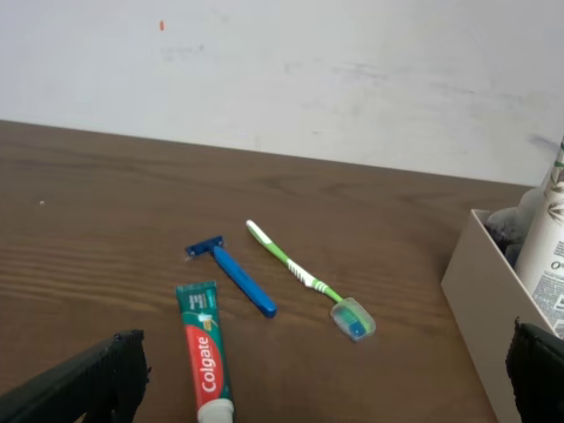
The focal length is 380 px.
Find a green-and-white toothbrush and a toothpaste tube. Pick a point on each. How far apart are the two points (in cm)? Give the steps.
Green-and-white toothbrush: at (353, 317), depth ≈ 31.8 cm
Toothpaste tube: at (195, 295), depth ≈ 31.8 cm
Gap in the image plane ≈ 13.3 cm
Depth gap = 31.8 - 31.8 = 0.0 cm
Distance = sqrt(gap in the image plane^2 + depth gap^2) = sqrt(13.3^2 + 0.0^2) = 13.3 cm
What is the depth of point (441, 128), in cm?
60.2
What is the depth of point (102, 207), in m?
0.422
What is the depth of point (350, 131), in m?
0.601
